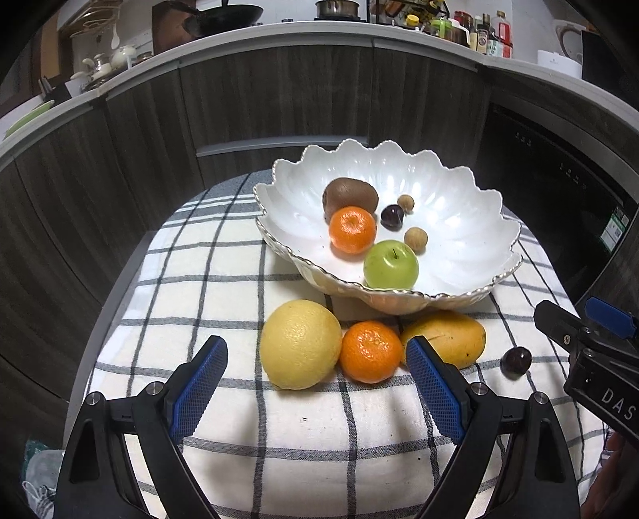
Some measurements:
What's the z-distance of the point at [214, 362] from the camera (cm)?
The point at [214, 362] sits about 9.2 cm away.
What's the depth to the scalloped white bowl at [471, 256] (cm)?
Depth: 23.5 cm.
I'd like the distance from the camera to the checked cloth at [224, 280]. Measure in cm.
Close to 23.9 cm.
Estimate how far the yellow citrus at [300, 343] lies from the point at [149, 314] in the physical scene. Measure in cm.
Approximately 17.3 cm.
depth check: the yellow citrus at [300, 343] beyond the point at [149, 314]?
no
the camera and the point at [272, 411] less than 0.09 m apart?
no
